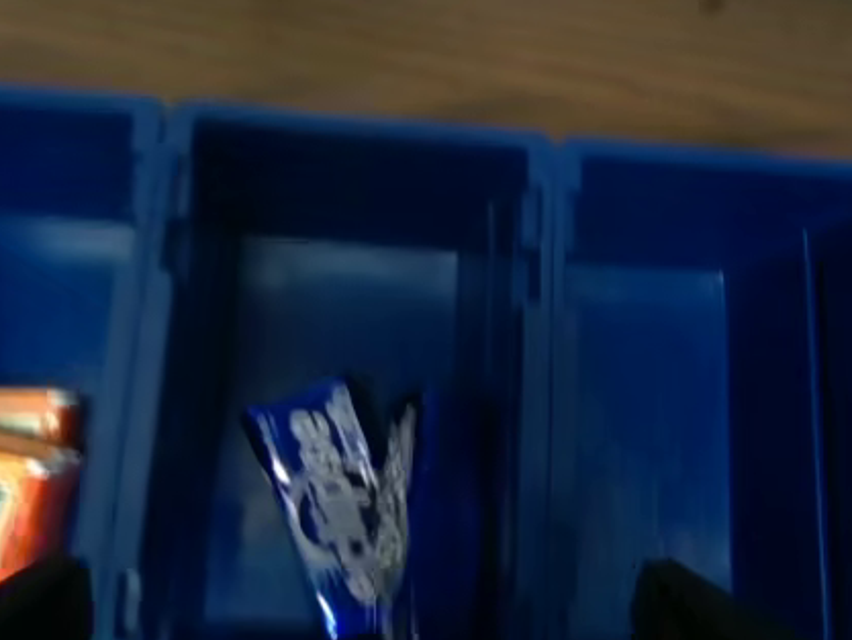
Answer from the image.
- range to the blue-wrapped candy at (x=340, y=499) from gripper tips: 10.9 cm
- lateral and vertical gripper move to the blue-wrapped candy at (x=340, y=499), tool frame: left 1.1 cm / down 6.4 cm
